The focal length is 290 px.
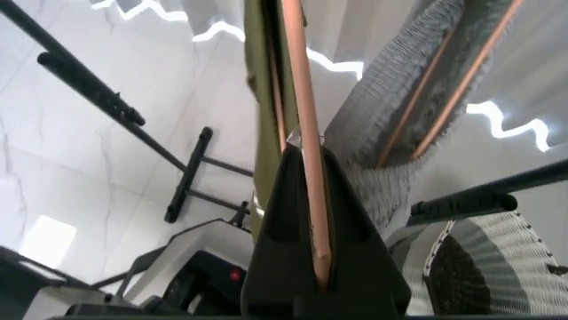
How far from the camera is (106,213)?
111.2 cm

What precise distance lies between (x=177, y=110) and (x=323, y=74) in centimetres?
66.3

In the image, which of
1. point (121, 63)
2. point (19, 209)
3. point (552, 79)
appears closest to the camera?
point (552, 79)

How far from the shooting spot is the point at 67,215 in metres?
1.096

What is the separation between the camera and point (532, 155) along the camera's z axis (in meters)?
1.188

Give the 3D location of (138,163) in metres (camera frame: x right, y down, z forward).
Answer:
(-0.595, 0.014, 1.172)

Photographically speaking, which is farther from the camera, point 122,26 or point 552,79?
point 122,26

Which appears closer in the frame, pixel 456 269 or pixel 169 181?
pixel 456 269

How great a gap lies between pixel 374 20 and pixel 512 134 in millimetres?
803

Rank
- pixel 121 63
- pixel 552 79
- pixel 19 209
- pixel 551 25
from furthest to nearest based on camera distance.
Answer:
pixel 121 63 → pixel 19 209 → pixel 552 79 → pixel 551 25

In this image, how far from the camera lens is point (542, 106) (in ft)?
3.409

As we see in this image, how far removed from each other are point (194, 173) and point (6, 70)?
1.002 metres

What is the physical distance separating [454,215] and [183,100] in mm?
1115

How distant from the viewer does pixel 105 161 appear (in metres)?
1.169

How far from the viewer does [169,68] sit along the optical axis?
1287 mm

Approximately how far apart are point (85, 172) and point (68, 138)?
0.585 ft

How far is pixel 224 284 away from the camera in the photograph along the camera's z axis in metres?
0.848

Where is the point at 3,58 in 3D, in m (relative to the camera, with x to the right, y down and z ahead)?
(-1.279, -0.462, 1.282)

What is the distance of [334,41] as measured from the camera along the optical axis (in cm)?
111.5

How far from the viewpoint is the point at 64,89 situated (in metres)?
1.247

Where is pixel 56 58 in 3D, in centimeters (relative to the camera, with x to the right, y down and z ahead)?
(-36.9, -16.5, 45.7)

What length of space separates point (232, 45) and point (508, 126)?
1257 millimetres

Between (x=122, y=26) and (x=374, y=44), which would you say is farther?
(x=122, y=26)
